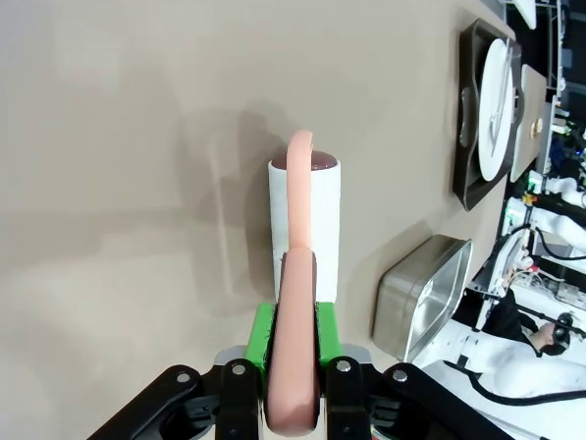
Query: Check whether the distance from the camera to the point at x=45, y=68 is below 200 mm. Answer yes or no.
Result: Yes
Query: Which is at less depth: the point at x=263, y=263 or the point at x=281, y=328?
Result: Looking at the point at x=263, y=263 and the point at x=281, y=328, what sits nearer the lens is the point at x=281, y=328.
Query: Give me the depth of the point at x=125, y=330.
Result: The range from the camera to the point at x=125, y=330 is 182 mm.
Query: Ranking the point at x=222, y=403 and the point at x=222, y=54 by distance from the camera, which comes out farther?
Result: In this photo, of the point at x=222, y=403 and the point at x=222, y=54, the more distant one is the point at x=222, y=54.
